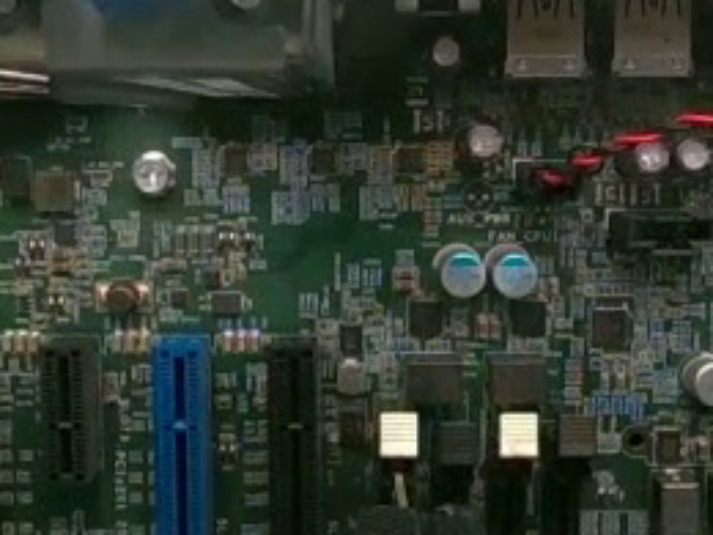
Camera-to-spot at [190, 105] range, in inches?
7.7
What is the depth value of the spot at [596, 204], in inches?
7.8
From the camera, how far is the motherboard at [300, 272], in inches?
7.9
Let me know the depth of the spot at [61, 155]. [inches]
7.8
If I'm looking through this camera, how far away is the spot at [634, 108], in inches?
7.7
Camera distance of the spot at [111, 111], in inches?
7.7
